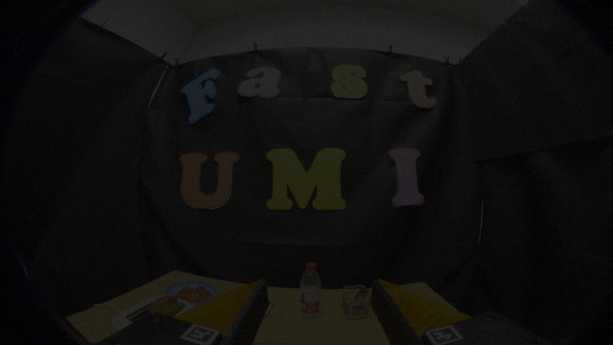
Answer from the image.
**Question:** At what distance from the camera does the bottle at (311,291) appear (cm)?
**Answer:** 52.8

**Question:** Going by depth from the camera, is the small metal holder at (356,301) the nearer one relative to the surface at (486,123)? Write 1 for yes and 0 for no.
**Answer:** 1

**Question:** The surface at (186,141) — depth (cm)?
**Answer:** 99.5

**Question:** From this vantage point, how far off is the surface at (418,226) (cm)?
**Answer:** 90.1

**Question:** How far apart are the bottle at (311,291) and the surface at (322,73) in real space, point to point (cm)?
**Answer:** 111.2

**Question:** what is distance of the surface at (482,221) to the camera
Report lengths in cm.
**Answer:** 78.1

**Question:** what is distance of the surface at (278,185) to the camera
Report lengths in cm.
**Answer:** 96.6

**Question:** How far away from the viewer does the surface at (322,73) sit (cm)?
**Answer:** 103.7

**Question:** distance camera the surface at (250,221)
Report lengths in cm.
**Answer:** 92.8

